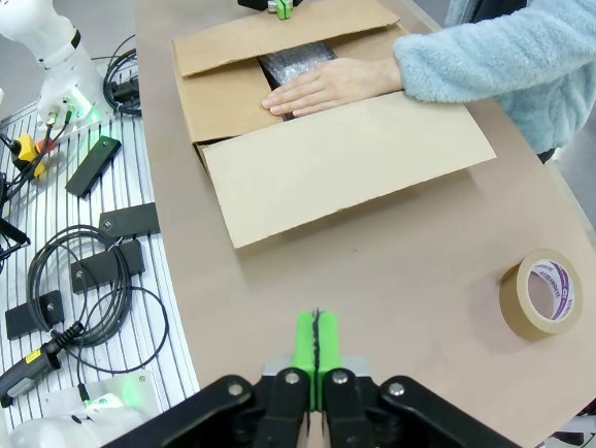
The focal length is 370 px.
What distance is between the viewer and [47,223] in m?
0.659

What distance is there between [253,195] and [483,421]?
38.1 centimetres

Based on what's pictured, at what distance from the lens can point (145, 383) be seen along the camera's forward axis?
517 millimetres

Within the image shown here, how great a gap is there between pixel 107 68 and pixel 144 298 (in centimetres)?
63.0

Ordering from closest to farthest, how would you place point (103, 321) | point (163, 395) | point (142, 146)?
1. point (163, 395)
2. point (103, 321)
3. point (142, 146)

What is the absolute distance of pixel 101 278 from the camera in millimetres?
588

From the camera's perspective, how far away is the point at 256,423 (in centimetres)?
10.0

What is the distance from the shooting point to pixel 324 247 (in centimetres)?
46.2

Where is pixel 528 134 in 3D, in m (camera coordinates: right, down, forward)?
(0.463, -0.183, 0.625)

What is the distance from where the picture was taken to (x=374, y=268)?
448 mm

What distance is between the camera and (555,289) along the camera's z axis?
0.410m

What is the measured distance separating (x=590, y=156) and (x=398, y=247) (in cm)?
191.8

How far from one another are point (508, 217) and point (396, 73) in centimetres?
25.8

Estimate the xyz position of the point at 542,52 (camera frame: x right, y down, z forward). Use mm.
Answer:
(305, -217, 350)

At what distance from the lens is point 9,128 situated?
79.6 centimetres

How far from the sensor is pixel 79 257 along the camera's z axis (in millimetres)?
624

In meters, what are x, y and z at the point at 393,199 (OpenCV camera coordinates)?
(0.130, -0.033, 0.490)

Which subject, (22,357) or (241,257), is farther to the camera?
(22,357)

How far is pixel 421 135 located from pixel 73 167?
721 millimetres

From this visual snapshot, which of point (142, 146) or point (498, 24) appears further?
point (142, 146)

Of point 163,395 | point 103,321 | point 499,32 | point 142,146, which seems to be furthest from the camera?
point 142,146

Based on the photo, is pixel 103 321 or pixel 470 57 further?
pixel 103 321

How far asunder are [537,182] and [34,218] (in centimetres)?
97.9
